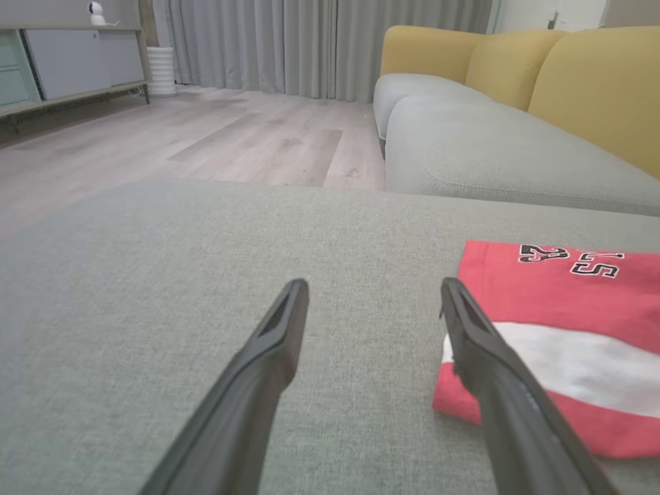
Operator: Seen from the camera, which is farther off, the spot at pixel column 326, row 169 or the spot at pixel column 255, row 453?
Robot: spot at pixel column 326, row 169
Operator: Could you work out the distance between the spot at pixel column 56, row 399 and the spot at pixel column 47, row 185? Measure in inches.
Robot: 58.7
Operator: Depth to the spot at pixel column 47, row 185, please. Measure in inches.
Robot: 52.2
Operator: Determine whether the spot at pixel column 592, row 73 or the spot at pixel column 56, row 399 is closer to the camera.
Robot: spot at pixel column 56, row 399
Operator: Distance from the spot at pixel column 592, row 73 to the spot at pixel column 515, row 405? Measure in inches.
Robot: 53.7
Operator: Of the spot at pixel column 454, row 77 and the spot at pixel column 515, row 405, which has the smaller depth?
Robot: spot at pixel column 515, row 405
